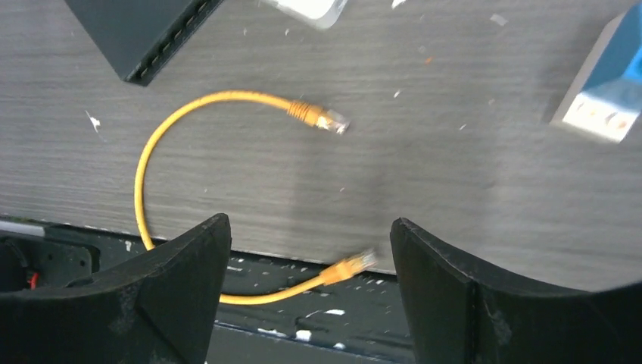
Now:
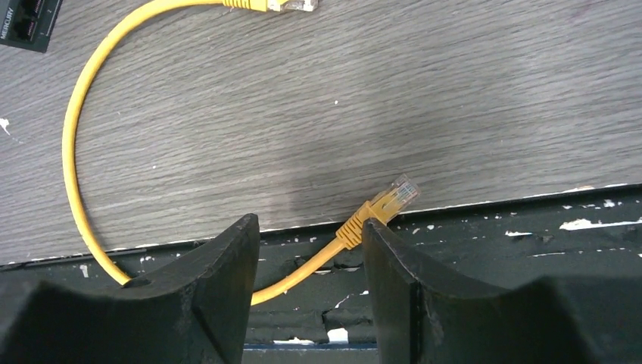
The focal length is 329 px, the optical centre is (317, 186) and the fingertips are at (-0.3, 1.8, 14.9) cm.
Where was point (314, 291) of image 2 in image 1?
[295, 303]
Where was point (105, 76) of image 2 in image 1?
[187, 119]
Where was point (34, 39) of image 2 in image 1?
[143, 79]
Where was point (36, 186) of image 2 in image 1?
[107, 174]
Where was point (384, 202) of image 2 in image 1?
[354, 262]
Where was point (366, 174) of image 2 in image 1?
[350, 239]
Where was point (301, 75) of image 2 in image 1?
[325, 165]
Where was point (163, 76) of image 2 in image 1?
[230, 133]
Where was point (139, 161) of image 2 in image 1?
[195, 183]
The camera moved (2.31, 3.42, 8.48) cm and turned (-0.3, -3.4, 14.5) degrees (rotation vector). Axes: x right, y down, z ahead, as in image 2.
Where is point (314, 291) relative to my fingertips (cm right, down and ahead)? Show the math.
In image 1: (295, 303)
Lens distortion: small
With the camera's turn undone = (295, 303) rotated by (0.3, 3.4, -14.5) degrees = (344, 300)
Shift in x = 344 - 314 = 30 px
Pixels from centre = 344 - 317 = 27 px
Depth = (focal length * move right - pixels from centre * move ahead) / shift = (329 * 2.31 - 27 * 8.48) / 30 = (759.99 - 228.96) / 30 = 531.03 / 30 = 17.7 cm
Right of the camera = (x - centre x) * depth / focal length = (314 - 317) * 17.7 / 329 = -0.2 cm
Down from the camera = (y - centre y) * depth / focal length = (291 - 186) * 17.7 / 329 = 5.6 cm
From the fingertips = (right, down, depth) - fingertips = (-0.2, 5.6, 17.7) - (-0.3, 1.8, 14.9) = (0.1, 3.8, 2.8) cm
Is that point where the fingertips would close? no
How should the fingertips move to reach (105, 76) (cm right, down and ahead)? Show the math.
In image 1: (187, 119)
Lens distortion: small
With the camera's turn undone = (187, 119) rotated by (0.3, 3.4, -14.5) degrees = (196, 150)
Shift in x = 196 - 105 = 91 px
Pixels from centre = 196 - 317 = -121 px
Depth = (focal length * move right - pixels from centre * move ahead) / shift = (329 * 2.31 - (-121) * 8.48) / 91 = (759.99 - (-1026.08)) / 91 = 1786.07 / 91 = 19.6 cm
Right of the camera ~ -12.8 cm
Down from the camera ~ -6.6 cm
From the fingertips = (right, down, depth) - fingertips = (-12.8, -6.6, 19.6) - (-0.3, 1.8, 14.9) = (-12.5, -8.4, 4.7) cm
Is that point where the fingertips would close? no
